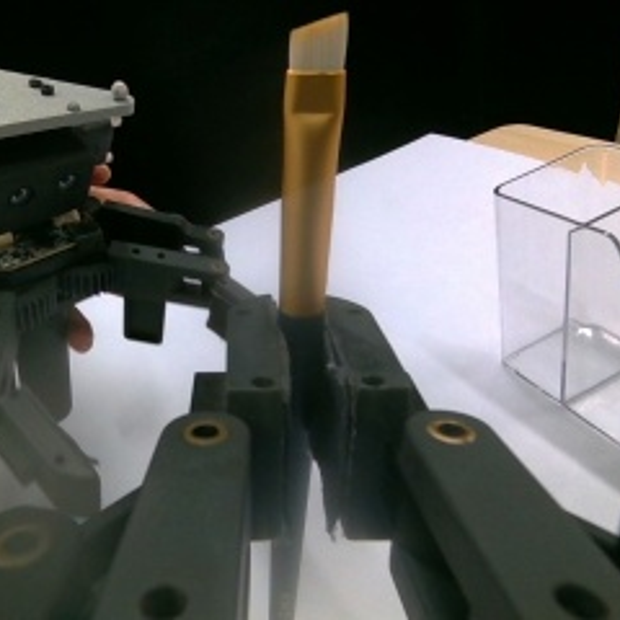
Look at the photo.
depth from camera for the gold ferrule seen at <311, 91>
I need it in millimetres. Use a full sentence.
From where the picture was taken, the gold ferrule seen at <311, 91> is about 79 millimetres away.
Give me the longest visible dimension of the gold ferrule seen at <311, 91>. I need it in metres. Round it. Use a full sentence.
The length of the gold ferrule seen at <311, 91> is about 0.04 metres.
